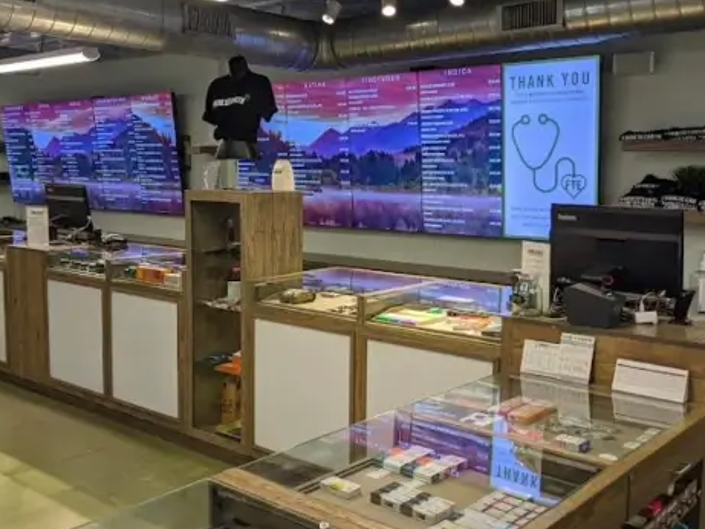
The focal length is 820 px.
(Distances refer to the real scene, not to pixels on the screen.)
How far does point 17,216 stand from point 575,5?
7.74 m

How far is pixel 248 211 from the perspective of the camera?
4721 mm

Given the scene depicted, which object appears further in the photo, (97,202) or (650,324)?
(97,202)

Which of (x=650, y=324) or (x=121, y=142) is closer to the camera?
(x=650, y=324)

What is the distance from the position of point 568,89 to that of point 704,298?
2.83 m

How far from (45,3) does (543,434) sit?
408cm

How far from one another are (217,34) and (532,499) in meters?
4.67

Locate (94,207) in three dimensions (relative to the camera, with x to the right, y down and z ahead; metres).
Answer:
(-2.92, -0.65, 9.20)

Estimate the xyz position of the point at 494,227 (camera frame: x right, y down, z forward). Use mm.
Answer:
(1079, -285, 6313)

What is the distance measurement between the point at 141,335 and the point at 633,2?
3761mm

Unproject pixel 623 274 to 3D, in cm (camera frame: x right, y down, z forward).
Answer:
(107, 4, 329)

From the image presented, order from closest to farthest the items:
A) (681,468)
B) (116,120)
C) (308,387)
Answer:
(681,468), (308,387), (116,120)

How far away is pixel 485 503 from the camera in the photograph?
212 cm

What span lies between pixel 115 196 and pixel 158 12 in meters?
3.65

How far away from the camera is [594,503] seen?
2.16 meters

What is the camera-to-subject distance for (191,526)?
218 centimetres

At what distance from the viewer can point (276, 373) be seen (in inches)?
183

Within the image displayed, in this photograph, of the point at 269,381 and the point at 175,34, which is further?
the point at 175,34

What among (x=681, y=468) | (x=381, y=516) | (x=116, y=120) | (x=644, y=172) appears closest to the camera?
(x=381, y=516)

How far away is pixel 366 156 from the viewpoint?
697 cm

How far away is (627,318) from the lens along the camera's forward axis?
314 centimetres

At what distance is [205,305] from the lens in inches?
202

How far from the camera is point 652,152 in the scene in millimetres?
5581
